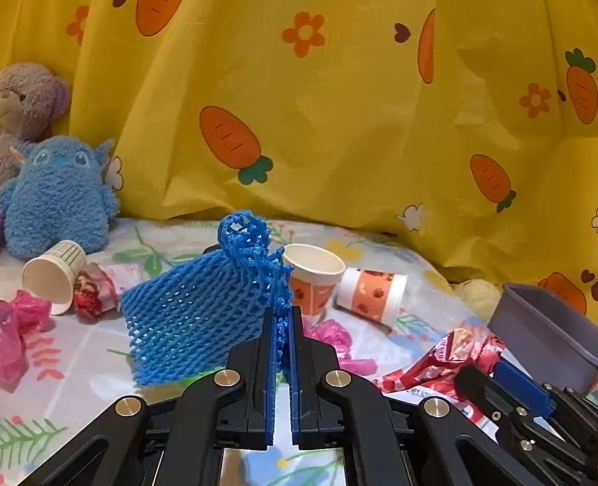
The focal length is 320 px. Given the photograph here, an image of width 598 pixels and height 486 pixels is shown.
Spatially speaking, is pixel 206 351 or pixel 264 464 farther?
pixel 264 464

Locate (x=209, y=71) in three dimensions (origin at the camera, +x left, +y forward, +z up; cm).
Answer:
(14.0, 43.5, 27.3)

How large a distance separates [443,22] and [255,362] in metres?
0.67

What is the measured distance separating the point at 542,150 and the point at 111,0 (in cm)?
89.6

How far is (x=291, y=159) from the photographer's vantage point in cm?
53.7

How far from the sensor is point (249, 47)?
0.45 meters

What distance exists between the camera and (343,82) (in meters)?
0.44

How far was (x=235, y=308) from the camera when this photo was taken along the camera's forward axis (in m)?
0.13

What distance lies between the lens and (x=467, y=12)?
17.11 inches

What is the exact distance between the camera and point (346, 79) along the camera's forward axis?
0.44m

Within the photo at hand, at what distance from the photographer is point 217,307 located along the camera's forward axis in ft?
0.45

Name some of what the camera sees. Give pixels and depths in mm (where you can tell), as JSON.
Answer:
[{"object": "blue foam net sleeve", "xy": [198, 313]}, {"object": "red wrapper", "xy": [447, 355], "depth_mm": 167}, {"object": "tipped white cup", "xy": [53, 274], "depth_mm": 249}, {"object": "yellow curtain", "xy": [339, 65], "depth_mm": 434}]

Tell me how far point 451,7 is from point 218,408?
0.70 meters

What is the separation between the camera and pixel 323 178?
0.53 m

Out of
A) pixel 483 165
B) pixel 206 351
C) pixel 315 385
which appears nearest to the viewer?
pixel 315 385

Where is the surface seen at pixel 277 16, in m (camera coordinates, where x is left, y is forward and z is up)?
(0.030, 0.428, 0.377)

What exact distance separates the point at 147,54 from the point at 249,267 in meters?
0.46

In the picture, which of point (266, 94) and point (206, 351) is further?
point (266, 94)
